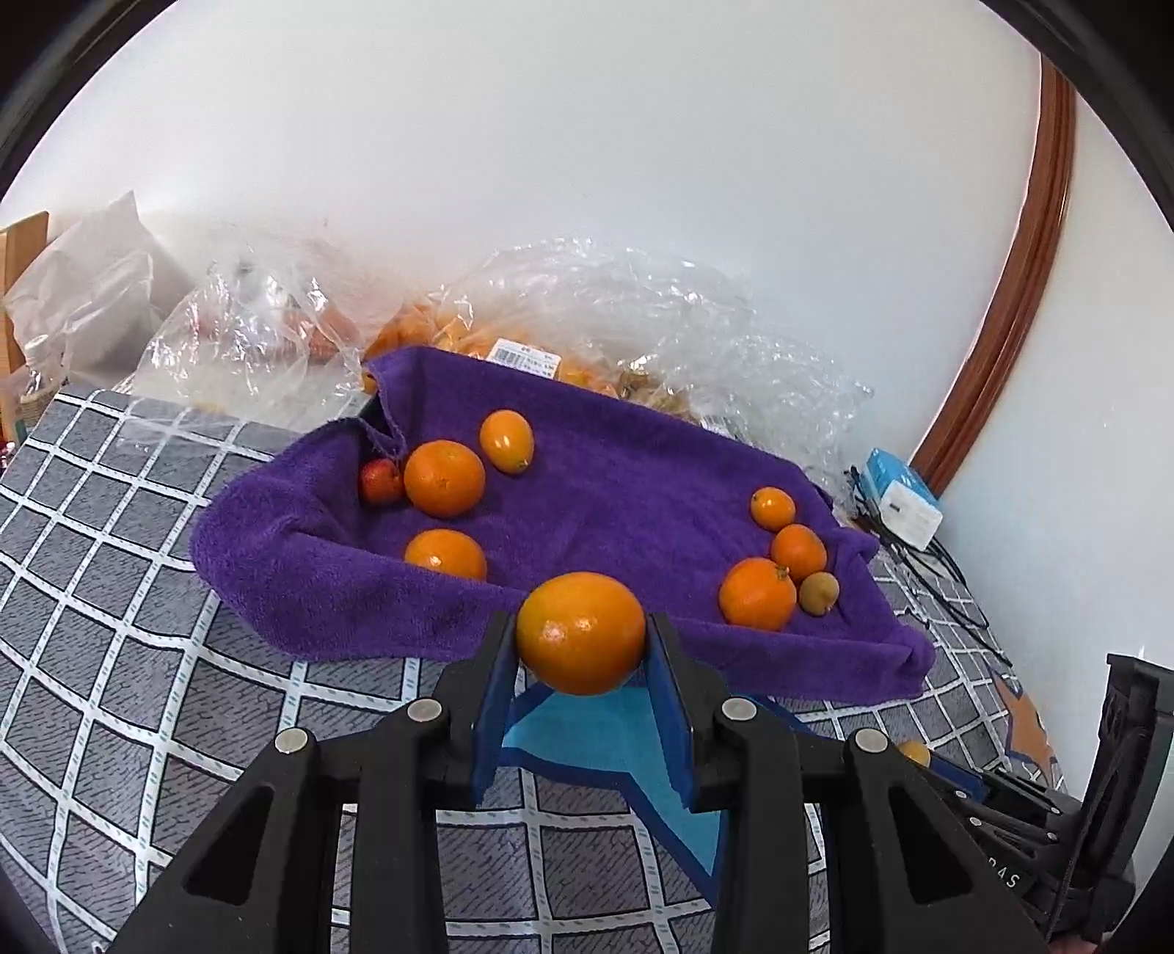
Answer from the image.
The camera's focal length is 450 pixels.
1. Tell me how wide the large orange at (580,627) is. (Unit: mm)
32 millimeters
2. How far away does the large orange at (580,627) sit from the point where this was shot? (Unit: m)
0.102 meters
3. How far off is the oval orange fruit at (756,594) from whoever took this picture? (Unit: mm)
210 millimeters
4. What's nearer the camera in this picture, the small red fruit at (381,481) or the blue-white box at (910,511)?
the small red fruit
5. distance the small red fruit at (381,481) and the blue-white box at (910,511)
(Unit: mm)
531 millimeters
